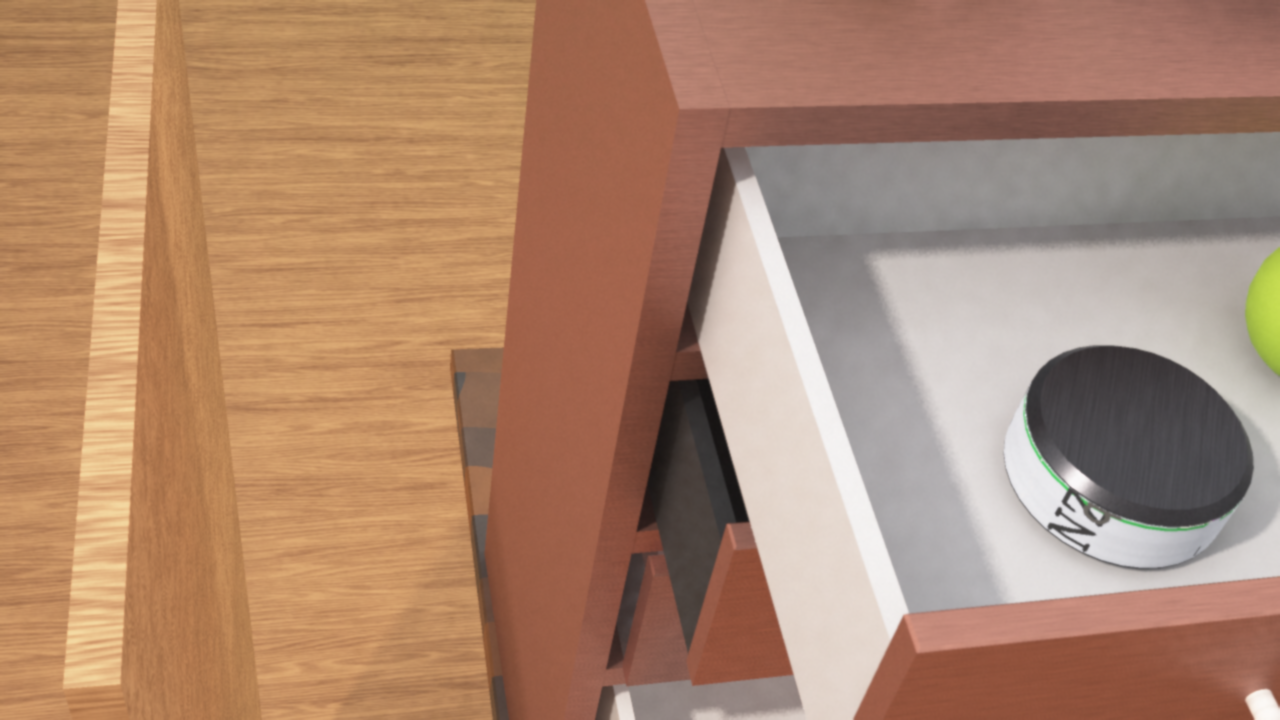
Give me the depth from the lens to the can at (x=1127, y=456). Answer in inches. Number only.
21.4
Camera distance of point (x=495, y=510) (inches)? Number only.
41.5
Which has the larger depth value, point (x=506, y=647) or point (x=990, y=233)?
point (x=506, y=647)
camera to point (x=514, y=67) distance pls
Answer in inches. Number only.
117.6
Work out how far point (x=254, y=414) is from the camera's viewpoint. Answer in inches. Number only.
92.1
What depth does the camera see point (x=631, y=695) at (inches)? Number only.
35.8
